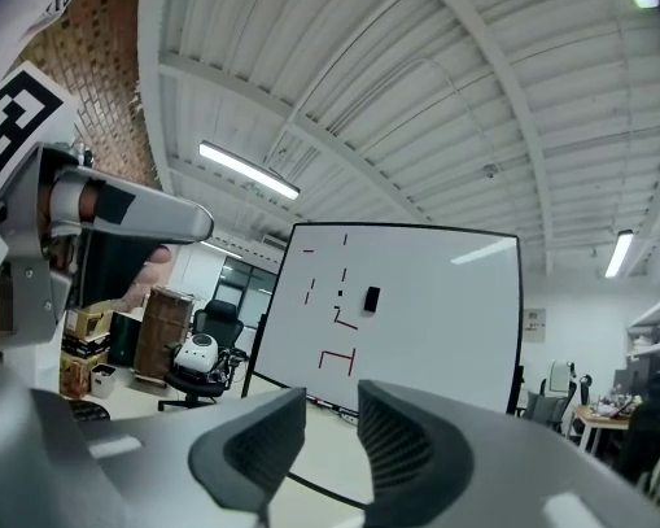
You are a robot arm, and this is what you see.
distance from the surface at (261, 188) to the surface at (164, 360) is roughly 2.65 m
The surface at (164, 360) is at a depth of 1.46 m.
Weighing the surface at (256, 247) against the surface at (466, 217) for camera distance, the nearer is the surface at (466, 217).
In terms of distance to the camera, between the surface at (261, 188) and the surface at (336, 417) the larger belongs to the surface at (261, 188).
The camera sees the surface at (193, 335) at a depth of 1.51 m.
